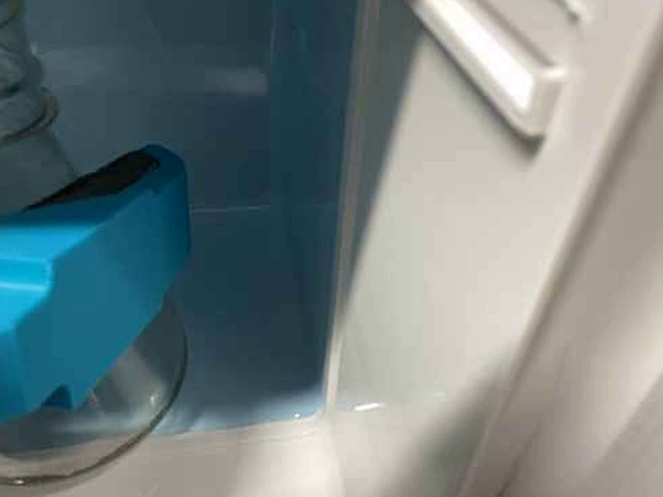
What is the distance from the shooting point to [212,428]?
17.5 centimetres

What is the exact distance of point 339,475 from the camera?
169 millimetres

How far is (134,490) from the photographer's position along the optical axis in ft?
0.528

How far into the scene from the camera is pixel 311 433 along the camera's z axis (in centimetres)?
17.8

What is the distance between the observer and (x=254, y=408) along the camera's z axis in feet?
0.593

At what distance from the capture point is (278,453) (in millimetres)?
172

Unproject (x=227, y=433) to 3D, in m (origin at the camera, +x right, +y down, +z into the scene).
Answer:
(-0.031, 0.054, 0.175)

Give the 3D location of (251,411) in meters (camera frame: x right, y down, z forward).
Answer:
(-0.024, 0.050, 0.180)

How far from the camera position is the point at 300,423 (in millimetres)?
179

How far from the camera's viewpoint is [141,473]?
0.164 metres

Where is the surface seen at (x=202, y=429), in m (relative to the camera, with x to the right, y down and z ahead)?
(-0.038, 0.053, 0.175)

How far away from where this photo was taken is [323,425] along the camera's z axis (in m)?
0.180
